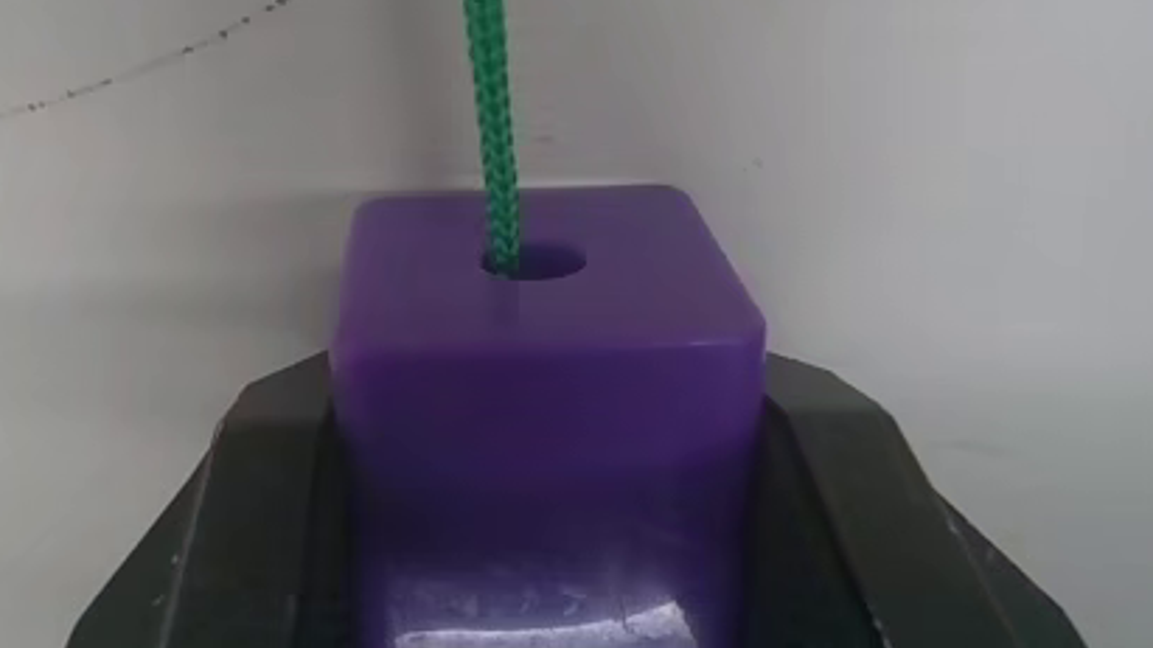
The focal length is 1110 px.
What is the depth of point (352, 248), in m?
0.09
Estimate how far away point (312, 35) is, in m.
0.09
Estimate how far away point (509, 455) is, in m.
0.08
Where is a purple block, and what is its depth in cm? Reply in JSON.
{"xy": [551, 433], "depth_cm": 7.5}
